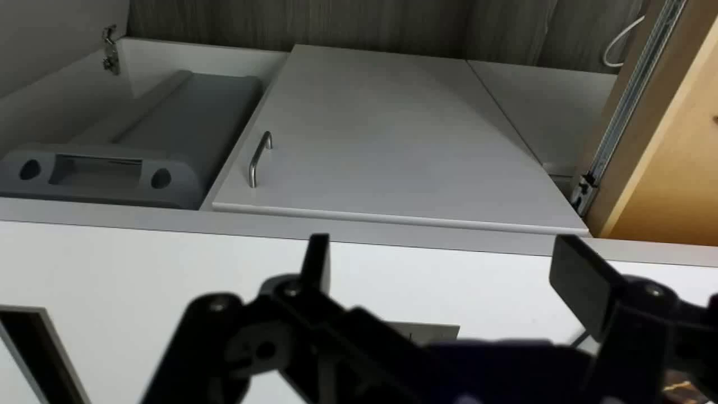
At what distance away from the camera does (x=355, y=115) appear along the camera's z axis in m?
0.713

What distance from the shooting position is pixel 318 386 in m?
0.100

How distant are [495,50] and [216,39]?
2.521ft

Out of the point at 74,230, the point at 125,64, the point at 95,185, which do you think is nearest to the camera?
the point at 74,230

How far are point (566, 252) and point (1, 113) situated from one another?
3.018 feet

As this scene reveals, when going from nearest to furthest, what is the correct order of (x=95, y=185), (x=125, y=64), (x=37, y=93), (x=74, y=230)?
(x=74, y=230), (x=95, y=185), (x=37, y=93), (x=125, y=64)

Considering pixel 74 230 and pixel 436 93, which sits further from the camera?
pixel 436 93

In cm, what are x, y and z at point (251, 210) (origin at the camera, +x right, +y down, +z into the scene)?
(-12.7, 0.8, 47.4)

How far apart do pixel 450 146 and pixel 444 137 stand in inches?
1.25

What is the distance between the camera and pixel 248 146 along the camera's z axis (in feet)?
1.922

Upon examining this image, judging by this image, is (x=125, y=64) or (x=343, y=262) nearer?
(x=343, y=262)

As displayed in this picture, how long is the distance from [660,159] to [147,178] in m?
0.679

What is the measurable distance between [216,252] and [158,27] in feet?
3.080

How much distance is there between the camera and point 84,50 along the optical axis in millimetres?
953

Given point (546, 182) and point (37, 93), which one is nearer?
point (546, 182)

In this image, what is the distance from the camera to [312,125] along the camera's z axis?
662 mm

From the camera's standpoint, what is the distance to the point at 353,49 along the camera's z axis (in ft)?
3.725

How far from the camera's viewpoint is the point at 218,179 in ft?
1.691

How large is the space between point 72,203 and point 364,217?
0.324 meters

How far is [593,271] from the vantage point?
13.1 centimetres

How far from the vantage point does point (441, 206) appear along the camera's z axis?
498 millimetres

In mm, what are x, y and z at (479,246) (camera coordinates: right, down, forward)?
(126, 46, 444)

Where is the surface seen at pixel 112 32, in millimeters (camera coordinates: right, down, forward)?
(-630, -433, 1040)
